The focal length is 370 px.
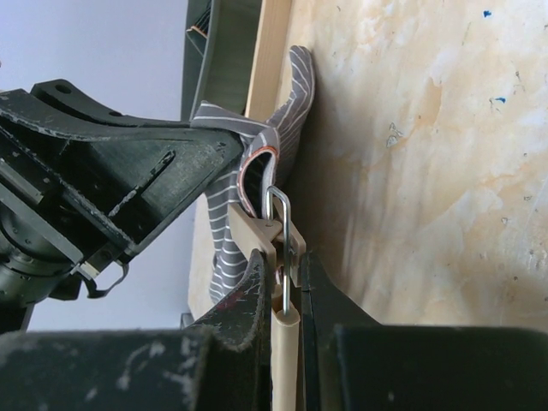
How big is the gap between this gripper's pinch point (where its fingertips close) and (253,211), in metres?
0.033

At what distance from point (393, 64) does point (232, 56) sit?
0.232 m

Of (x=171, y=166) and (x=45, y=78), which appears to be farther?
(x=45, y=78)

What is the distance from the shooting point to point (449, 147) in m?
0.138

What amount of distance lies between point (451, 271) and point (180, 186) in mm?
128

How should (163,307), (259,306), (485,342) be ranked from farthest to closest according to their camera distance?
(163,307), (259,306), (485,342)

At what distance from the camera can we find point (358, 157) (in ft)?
0.658

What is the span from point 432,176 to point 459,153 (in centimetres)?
1.5

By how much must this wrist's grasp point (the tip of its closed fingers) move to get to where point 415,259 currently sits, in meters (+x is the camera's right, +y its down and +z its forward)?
(0.051, 0.001, 0.002)

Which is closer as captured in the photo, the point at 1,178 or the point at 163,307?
the point at 1,178

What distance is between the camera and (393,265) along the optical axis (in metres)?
0.164

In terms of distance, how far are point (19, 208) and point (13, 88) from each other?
2.217ft

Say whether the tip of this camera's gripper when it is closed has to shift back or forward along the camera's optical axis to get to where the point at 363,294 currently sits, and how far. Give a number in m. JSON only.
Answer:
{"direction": "forward", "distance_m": 0.036}

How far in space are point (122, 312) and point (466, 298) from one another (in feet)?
2.633

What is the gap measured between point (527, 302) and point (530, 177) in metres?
0.038

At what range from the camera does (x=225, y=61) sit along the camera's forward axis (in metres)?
0.372

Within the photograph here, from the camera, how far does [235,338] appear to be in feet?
0.228

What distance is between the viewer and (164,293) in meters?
0.825

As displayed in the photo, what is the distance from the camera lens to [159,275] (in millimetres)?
819

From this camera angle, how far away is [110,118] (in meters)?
0.204

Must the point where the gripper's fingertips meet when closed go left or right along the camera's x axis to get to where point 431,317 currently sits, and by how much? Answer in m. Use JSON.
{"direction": "right", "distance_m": 0.053}

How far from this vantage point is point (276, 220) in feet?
0.531

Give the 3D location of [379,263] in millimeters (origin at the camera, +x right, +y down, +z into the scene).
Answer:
(51, 28, 174)

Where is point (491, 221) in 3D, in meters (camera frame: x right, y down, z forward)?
(0.072, 0.005, 0.117)

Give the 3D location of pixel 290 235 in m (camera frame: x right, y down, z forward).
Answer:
(0.007, 0.012, 0.146)

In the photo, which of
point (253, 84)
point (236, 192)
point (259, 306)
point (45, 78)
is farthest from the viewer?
point (45, 78)

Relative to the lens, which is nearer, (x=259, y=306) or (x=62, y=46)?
(x=259, y=306)
